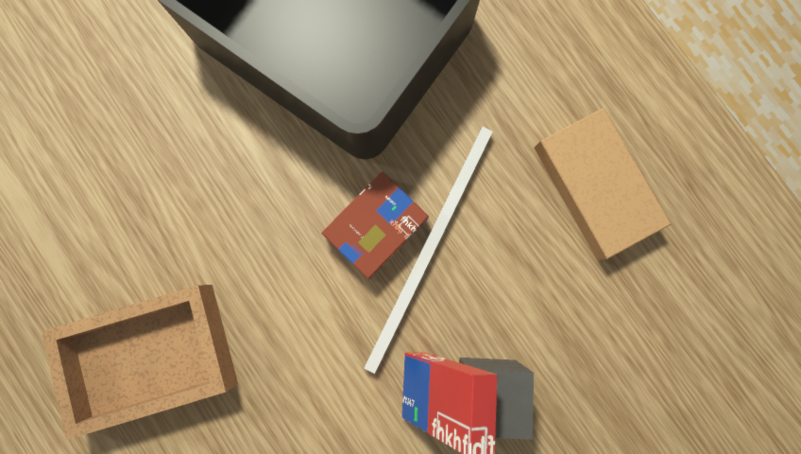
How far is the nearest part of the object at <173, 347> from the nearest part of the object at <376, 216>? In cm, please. 9.2
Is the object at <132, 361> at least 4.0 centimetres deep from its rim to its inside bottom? No
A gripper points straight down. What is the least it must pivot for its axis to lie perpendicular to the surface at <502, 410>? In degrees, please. 0
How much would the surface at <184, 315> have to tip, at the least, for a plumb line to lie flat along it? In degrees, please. 90
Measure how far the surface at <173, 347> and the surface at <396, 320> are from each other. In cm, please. 16.3
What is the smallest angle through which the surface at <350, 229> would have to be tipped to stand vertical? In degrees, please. 90
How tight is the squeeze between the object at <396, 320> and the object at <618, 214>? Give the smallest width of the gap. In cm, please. 3.4
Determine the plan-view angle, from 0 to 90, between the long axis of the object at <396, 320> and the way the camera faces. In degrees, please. 26
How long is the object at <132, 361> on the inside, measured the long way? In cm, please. 9.5
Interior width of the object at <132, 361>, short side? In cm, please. 5.8
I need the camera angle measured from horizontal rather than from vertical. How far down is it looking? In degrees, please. 85
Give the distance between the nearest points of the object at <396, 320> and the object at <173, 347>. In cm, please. 9.4
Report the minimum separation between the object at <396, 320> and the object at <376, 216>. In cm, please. 0.6
